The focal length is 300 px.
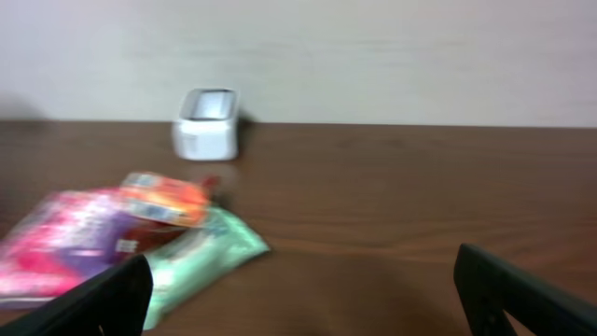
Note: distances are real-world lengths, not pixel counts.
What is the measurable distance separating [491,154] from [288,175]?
324 mm

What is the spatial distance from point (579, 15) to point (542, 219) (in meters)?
0.358

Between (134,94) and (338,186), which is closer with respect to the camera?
(338,186)

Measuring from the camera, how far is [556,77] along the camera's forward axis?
1.696 feet

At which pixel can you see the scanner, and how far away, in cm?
(207,123), 46.4 cm

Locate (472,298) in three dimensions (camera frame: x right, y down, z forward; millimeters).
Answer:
(51, 38, 86)

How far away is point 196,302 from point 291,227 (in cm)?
12.8

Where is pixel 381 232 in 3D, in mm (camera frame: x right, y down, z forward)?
(95, 74, 337)

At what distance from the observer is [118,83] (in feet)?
2.012

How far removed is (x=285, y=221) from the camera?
36.0 centimetres

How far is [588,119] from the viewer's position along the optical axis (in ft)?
1.796

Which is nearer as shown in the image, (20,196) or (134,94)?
(20,196)

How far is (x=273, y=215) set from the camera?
14.61 inches

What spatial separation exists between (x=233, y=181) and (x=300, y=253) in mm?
169

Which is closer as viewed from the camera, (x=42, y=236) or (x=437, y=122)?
(x=42, y=236)

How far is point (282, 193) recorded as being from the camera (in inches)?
16.10

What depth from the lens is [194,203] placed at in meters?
0.290

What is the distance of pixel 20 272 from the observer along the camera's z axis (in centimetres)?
24.3

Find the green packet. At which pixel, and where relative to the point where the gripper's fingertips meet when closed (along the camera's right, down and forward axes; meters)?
(201, 257), offset (-0.084, 0.047, 0.177)
